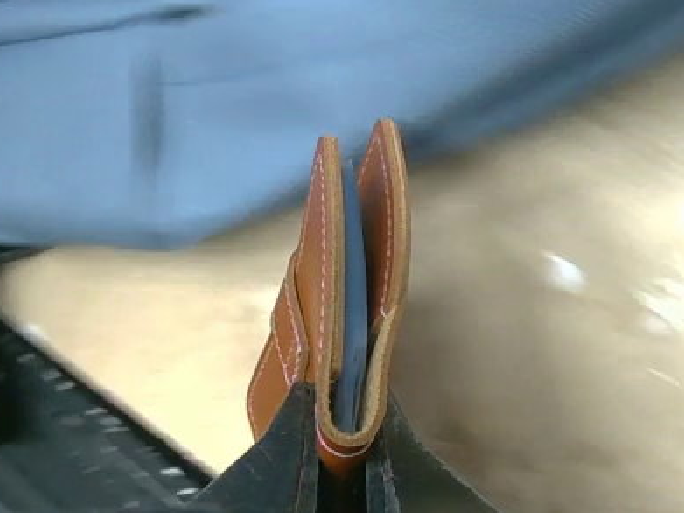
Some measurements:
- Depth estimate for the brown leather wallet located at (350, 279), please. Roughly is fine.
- roughly 5in
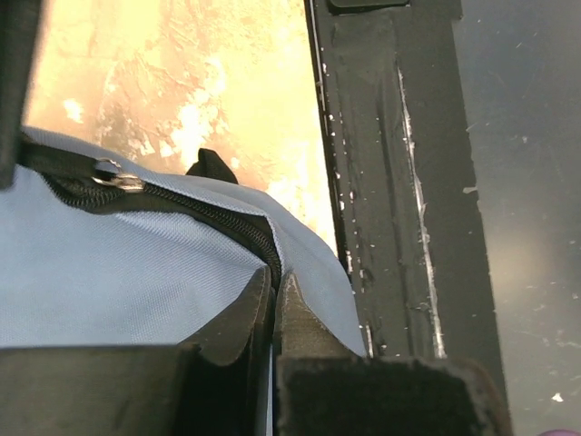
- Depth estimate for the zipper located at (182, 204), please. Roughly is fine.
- roughly 6in
